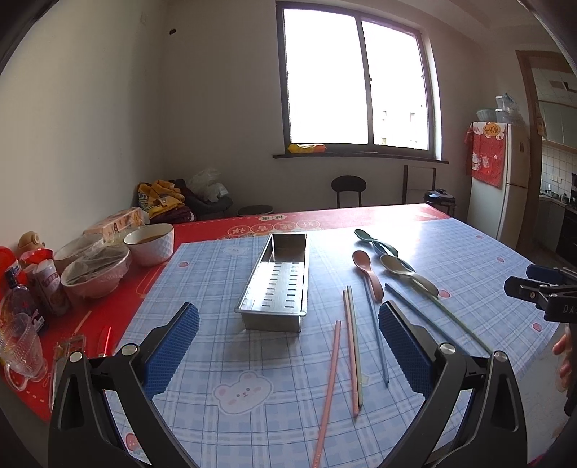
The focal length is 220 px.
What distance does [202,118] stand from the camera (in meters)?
1.261

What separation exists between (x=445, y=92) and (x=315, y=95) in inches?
50.42

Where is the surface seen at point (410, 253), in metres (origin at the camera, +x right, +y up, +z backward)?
(0.302, -0.034, -0.480)

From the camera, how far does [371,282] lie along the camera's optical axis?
36.3cm

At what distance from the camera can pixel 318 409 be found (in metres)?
0.181

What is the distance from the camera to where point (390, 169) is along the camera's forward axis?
5.052ft

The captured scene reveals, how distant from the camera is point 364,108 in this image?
1.478 m

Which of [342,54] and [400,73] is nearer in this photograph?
[342,54]

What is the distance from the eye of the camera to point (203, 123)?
1274mm

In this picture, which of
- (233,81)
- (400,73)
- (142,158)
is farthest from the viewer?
(400,73)

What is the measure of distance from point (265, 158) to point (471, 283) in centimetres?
135.9

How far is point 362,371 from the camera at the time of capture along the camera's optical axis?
0.220 meters

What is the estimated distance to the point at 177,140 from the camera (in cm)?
128.4

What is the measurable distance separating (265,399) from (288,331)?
11.0 cm

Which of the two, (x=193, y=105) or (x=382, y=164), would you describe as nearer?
(x=193, y=105)

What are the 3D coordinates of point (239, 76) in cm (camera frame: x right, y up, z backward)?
(-32.4, 111.3, -119.4)

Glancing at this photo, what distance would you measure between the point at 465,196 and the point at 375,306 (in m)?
2.217

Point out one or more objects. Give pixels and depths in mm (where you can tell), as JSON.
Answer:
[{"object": "perforated steel tray", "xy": [278, 284], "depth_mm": 406}, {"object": "glass mug", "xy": [18, 346]}, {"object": "worktop", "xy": [487, 252]}, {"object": "bottle", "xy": [16, 292]}, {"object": "blue chopstick", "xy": [375, 335], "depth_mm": 272}, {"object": "pink chopstick", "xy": [330, 382], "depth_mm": 211}]
